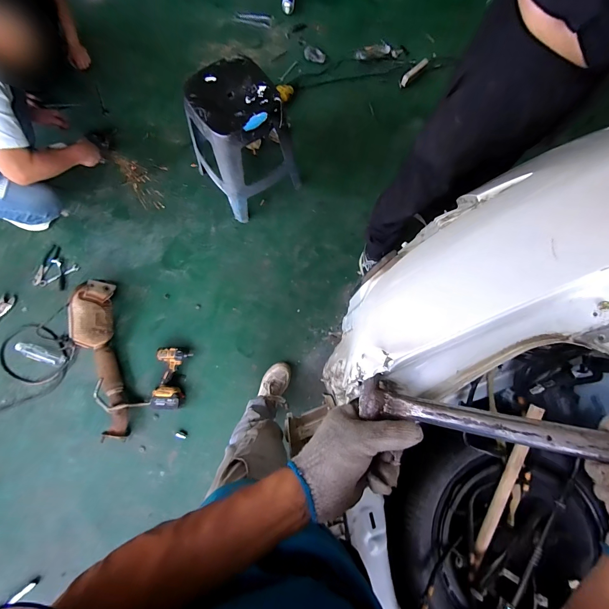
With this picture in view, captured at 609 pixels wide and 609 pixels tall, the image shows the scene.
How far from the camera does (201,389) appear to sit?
131.1 cm

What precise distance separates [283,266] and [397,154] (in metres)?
0.81

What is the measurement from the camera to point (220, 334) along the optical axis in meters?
1.36

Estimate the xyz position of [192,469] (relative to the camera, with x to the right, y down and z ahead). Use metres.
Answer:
(-0.472, 0.698, 1.280)

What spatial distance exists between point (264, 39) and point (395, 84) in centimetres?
79.7

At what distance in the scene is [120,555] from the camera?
0.27m

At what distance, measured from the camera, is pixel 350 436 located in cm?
29.1

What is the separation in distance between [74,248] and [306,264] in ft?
3.61

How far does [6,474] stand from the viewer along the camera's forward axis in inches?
53.38

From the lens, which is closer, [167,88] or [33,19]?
[33,19]

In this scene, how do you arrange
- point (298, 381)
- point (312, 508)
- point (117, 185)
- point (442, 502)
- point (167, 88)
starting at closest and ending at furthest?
1. point (312, 508)
2. point (442, 502)
3. point (298, 381)
4. point (117, 185)
5. point (167, 88)

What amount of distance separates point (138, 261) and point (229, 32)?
4.728 feet

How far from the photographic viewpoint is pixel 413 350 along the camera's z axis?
1.045 ft

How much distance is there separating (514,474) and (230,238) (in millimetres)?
1322

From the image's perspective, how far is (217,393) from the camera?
1319 mm

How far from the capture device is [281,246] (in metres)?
1.44

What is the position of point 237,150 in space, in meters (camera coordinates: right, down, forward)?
(-0.239, -0.544, 1.073)

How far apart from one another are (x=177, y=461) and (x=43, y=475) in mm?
667

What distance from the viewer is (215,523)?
278 millimetres

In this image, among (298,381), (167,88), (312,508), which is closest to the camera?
(312,508)

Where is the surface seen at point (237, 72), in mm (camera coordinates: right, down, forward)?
(-236, -822, 1073)

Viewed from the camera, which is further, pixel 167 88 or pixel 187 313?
pixel 167 88
